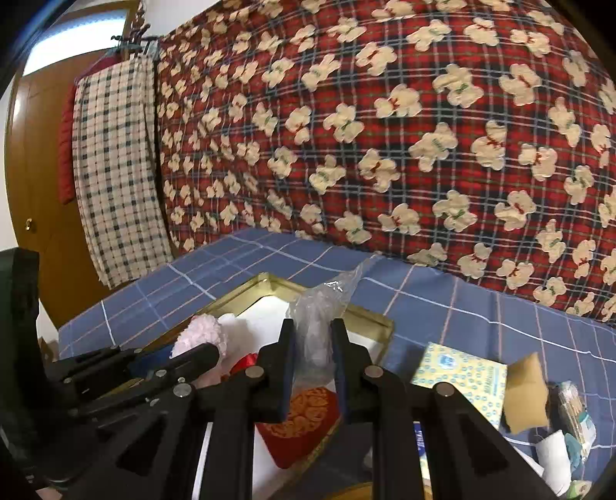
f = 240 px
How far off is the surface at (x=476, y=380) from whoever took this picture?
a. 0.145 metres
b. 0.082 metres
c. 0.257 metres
a. 0.145 metres
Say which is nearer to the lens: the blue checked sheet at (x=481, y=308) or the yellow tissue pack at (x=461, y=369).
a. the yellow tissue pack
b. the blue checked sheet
a. the yellow tissue pack
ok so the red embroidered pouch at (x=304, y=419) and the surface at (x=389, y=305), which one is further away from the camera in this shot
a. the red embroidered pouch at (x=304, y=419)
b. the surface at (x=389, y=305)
b. the surface at (x=389, y=305)
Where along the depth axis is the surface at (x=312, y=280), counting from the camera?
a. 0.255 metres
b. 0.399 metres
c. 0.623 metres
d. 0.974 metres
b. 0.399 metres
